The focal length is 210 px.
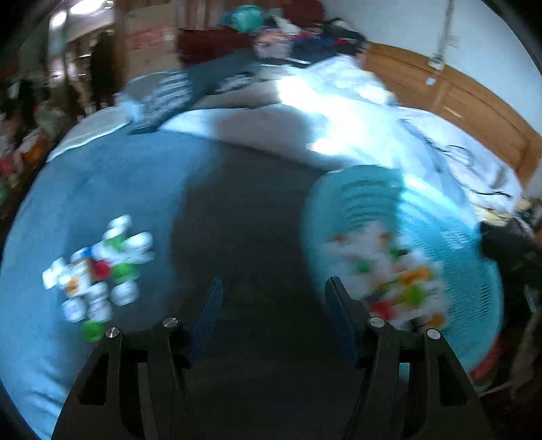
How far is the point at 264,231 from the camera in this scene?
1.132 ft

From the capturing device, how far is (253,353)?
210 millimetres

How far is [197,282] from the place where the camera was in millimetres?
264

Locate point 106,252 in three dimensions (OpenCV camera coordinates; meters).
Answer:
(-0.249, 0.036, 0.241)

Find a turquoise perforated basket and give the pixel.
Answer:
[474, 271]

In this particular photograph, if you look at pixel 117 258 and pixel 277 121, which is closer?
pixel 117 258

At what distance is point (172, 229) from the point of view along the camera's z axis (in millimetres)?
321

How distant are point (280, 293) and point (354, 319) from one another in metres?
0.20

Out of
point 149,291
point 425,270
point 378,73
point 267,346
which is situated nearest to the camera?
point 267,346

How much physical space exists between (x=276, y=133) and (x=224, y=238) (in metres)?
0.35

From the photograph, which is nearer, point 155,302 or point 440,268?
point 155,302

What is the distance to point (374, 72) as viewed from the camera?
3.429ft

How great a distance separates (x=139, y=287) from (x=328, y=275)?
0.822ft

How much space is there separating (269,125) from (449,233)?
52.9 cm

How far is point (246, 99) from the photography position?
0.63 meters

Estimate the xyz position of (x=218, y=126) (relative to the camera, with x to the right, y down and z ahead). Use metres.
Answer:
(-0.156, -0.302, 0.548)

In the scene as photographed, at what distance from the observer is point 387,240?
0.36 m

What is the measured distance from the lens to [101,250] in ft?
0.80
